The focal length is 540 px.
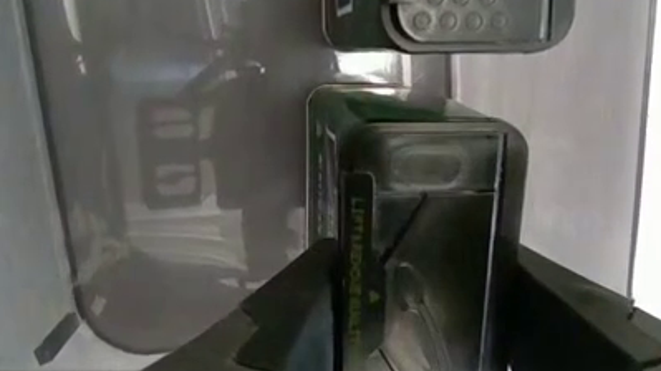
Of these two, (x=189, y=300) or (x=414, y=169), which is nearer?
(x=414, y=169)

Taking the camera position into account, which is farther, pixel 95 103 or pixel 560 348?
pixel 95 103

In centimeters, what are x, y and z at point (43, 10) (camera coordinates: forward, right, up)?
(14.9, -7.8, 4.8)

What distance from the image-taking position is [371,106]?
9.3cm

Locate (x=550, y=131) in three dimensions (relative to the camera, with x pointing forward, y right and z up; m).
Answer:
(0.170, 0.073, 0.018)

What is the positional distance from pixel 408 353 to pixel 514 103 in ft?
0.355

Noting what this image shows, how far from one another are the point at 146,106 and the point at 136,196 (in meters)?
0.027

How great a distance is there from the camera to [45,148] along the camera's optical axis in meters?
0.158

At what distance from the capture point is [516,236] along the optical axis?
0.082 meters

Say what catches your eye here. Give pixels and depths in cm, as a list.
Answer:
- black tin (421,282): 8.2 cm

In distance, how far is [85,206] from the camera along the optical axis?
0.163 m

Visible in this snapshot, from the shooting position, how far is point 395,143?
0.251 ft

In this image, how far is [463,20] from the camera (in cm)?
7.3

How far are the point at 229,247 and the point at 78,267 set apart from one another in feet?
0.147

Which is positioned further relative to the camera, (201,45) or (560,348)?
(201,45)

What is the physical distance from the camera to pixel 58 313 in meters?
0.161

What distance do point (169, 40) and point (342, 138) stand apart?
93mm

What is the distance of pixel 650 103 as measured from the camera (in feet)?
0.560
